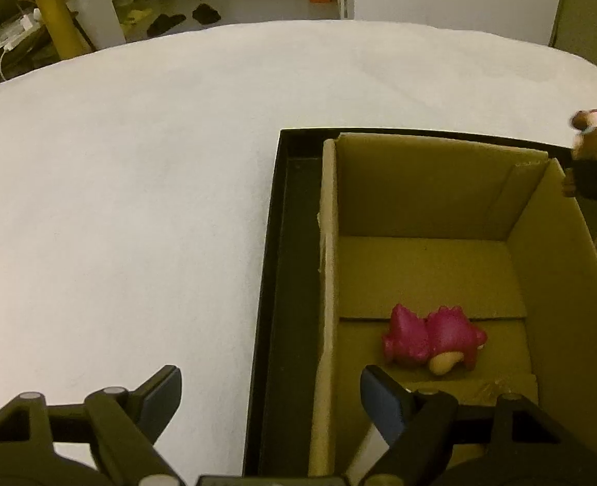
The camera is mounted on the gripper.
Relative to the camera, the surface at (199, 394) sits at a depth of 228 millimeters.
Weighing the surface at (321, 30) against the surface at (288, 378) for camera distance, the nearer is the surface at (288, 378).
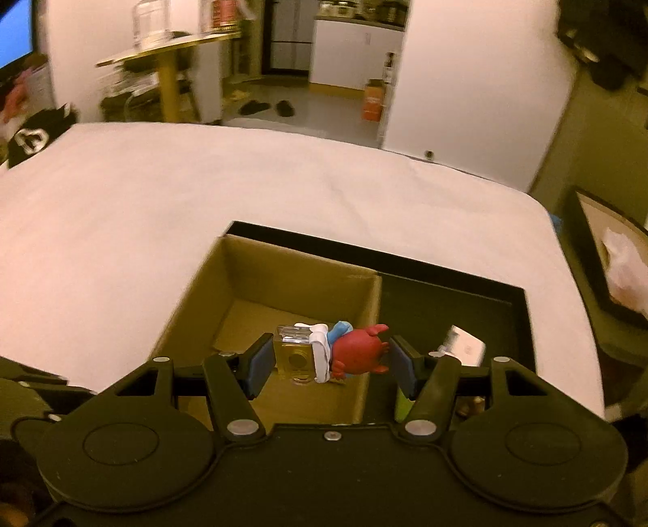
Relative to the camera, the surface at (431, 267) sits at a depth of 358 millimeters.
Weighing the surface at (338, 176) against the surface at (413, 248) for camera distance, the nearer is the surface at (413, 248).
